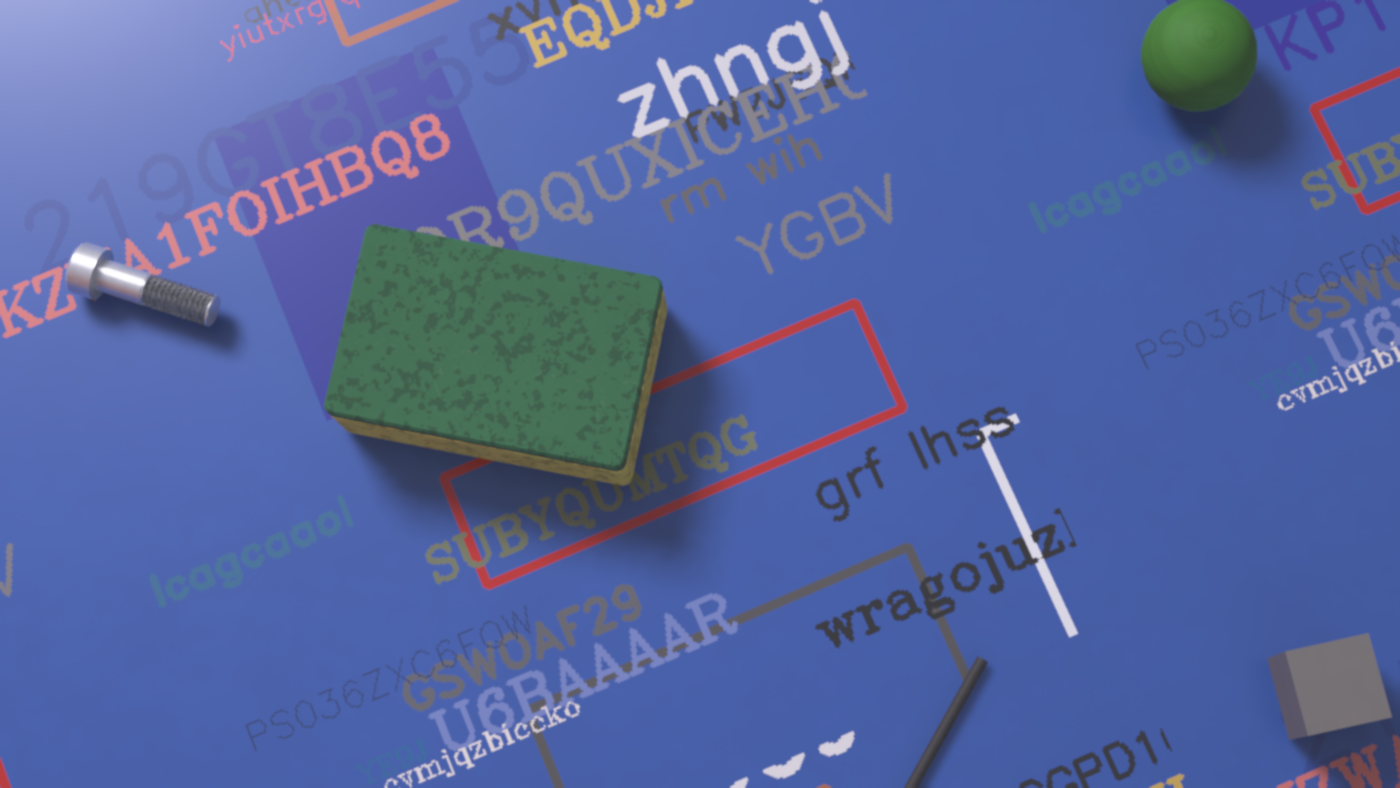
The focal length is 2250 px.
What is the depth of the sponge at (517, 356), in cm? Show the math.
Real span ≈ 10.6 cm
Edge pixels: (343, 323), (651, 383)
Span in the image = √((651 - 343)² + (383 - 323)²) = 314 px
Depth = focal length × real span / span in the image = 2250 × 10.6 / 314 = 76.0 cm
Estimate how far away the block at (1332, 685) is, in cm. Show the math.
Real span ≈ 3.4 cm
Edge pixels: (1278, 697), (1379, 675)
Span in the image = √((1379 - 1278)² + (697 - 675)²) = 103 px
Depth = focal length × real span / span in the image = 2250 × 3.4 / 103 = 74.3 cm
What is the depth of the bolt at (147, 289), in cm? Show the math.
Real span ≈ 5.5 cm
Edge pixels: (68, 263), (217, 313)
Span in the image = √((217 - 68)² + (313 - 263)²) = 157 px
Depth = focal length × real span / span in the image = 2250 × 5.5 / 157 = 78.8 cm
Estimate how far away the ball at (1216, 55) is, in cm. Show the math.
Real span ≈ 3.9 cm
Edge pixels: (1141, 55), (1257, 55)
Span in the image = 1257 - 1141 = 116 px
Depth = focal length × real span / span in the image = 2250 × 3.9 / 116 = 75.6 cm
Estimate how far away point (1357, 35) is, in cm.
80.4
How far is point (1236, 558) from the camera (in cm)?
76.9
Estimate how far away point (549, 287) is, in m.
0.758
